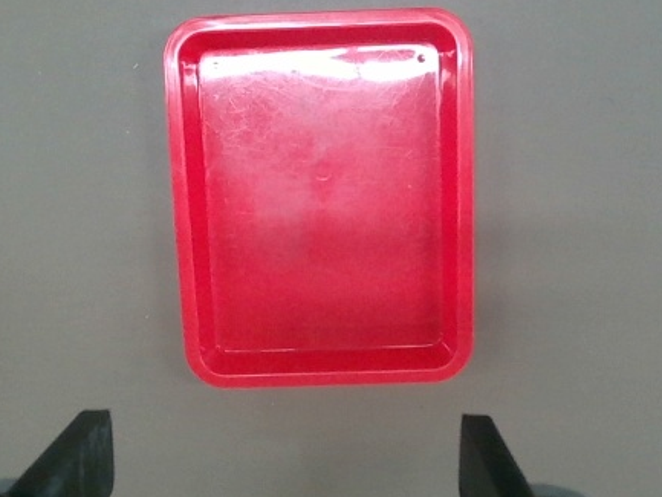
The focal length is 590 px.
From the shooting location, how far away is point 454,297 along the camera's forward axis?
54.6cm

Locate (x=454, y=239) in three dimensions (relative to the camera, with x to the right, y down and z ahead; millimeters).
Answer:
(112, -9, 534)

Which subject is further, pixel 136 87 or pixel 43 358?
pixel 43 358

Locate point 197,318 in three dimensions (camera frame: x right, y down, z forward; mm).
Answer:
(-121, 64, 545)

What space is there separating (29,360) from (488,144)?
48.8 centimetres

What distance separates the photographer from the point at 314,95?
528 mm

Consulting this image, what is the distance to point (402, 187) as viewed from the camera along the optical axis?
0.544 m

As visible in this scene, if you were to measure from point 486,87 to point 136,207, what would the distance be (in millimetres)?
341

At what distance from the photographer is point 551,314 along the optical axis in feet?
1.863

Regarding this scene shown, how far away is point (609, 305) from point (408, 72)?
29.1 centimetres

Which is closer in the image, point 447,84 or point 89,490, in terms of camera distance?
point 89,490

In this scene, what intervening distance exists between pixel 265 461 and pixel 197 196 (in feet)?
0.899

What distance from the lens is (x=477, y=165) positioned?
54.0 cm

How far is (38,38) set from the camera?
0.523m

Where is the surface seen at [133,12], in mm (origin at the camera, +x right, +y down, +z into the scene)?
(-177, -211, 517)

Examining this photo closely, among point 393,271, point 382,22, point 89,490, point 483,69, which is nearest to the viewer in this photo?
point 89,490

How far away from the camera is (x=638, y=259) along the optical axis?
21.87 inches

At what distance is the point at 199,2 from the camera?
51.4 cm

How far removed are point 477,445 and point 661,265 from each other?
0.507 metres

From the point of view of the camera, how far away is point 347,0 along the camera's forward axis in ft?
1.678

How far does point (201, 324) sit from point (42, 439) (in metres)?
0.217

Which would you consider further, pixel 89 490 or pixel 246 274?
pixel 246 274

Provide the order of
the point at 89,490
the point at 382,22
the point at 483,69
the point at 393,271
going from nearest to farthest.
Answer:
1. the point at 89,490
2. the point at 382,22
3. the point at 483,69
4. the point at 393,271
